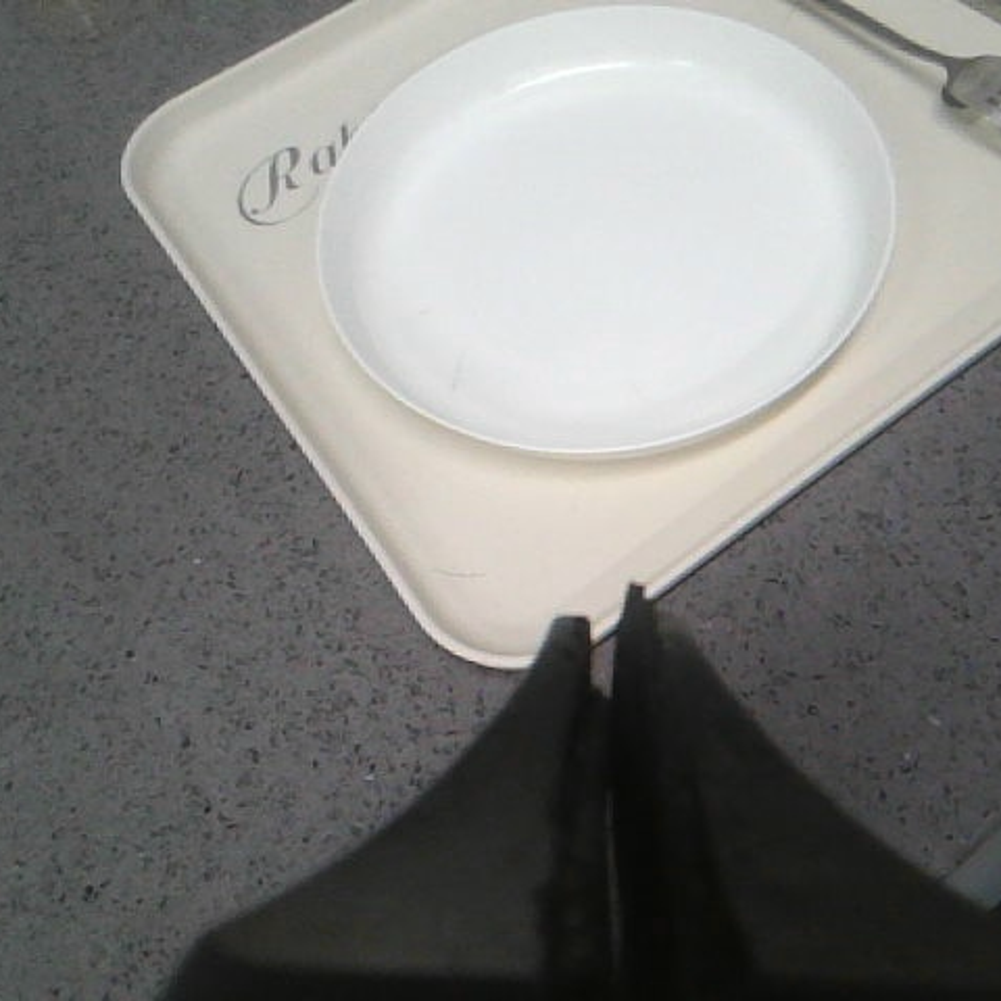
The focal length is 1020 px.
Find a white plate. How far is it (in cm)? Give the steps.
Position in the image: (607, 228)
Endpoints: (321, 252), (892, 209)
Apparent size = √((892 − 321)² + (252 − 209)²) = 573 px
Physical size ≈ 18.1 cm
Depth = focal length × physical size / apparent size = 1020 × 18.1 / 573 = 32.2 cm
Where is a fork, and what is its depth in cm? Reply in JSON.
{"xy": [987, 84], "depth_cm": 35.3}
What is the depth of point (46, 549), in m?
0.307
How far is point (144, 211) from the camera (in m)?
0.352
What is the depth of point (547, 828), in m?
0.073
